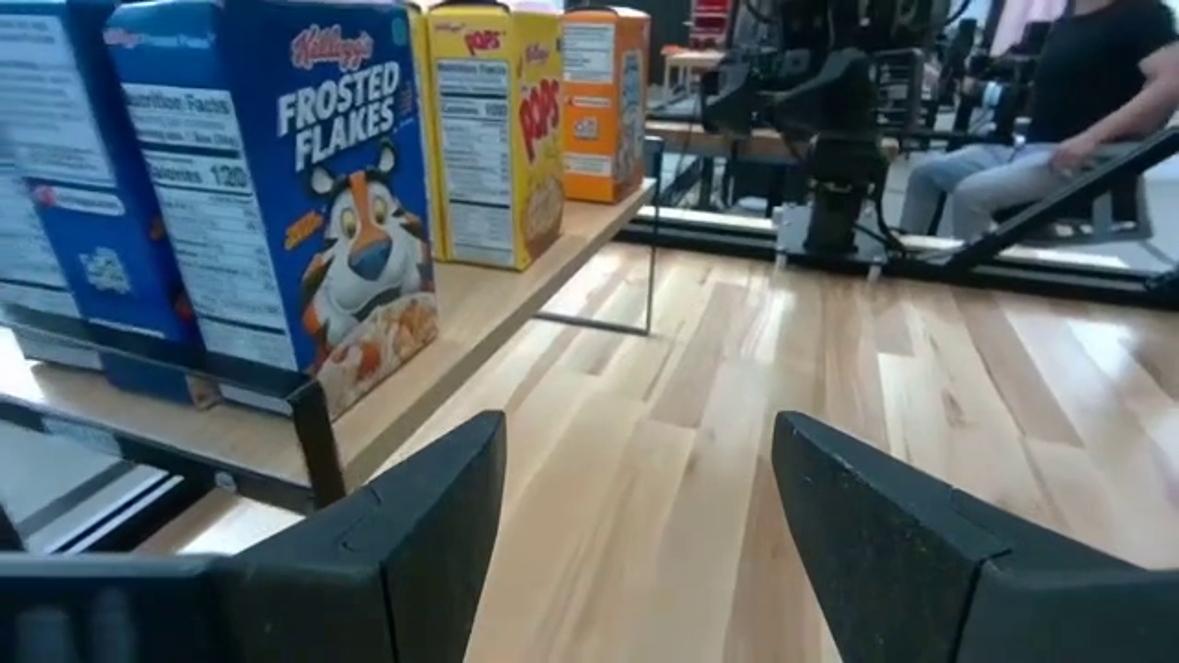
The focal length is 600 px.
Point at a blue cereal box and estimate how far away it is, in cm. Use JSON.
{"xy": [271, 91], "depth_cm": 14.9}
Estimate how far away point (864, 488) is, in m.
0.08
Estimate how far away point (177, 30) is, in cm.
13.8
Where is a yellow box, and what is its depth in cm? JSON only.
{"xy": [492, 39], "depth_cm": 26.1}
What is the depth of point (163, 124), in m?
0.15
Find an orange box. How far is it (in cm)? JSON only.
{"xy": [608, 30], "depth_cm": 37.6}
